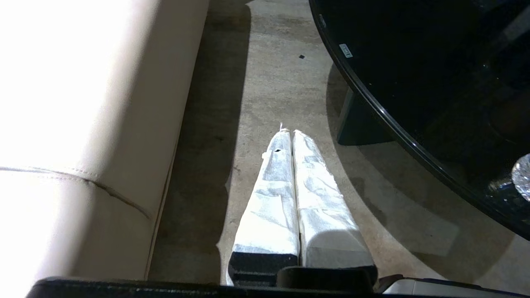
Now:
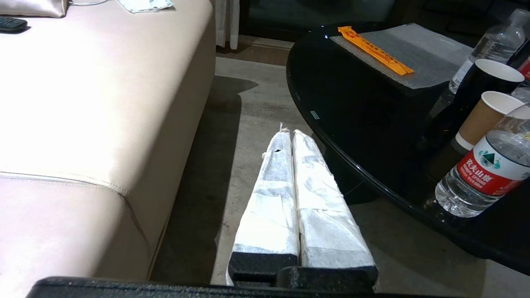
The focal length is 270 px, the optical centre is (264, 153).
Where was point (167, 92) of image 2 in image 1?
[139, 21]
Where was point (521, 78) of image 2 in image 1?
out of view
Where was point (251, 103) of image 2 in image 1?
[263, 16]
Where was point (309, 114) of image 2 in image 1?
[337, 50]
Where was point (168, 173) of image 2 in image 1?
[160, 128]
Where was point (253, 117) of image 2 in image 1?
[265, 35]
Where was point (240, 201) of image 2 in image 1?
[252, 142]
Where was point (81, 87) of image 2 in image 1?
[18, 19]
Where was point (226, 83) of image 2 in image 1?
out of view
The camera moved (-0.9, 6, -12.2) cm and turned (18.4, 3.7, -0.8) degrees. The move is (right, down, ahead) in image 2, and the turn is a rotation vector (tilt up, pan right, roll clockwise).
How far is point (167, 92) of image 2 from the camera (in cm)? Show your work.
Same point in image 1: (139, 21)
Lens distortion: small
With the camera's turn undone = (139, 21) rotated by (-18.4, -3.7, 0.8) degrees = (132, 113)
Shift in x = 132 − 167 = -35 px
Pixels from centre = 132 − 264 = -132 px
Depth = (focal length × move right − pixels from centre × move ahead) ÷ shift = (270 × (-0.9) − (-132) × (-12.2)) ÷ (-35) = (-243 − 1610.4) ÷ (-35) = -1853.4 ÷ (-35) = 53.0 cm
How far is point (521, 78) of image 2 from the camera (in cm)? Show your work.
Same point in image 1: out of view, so can't triangulate
Depth by eye ≈ 53.1 cm
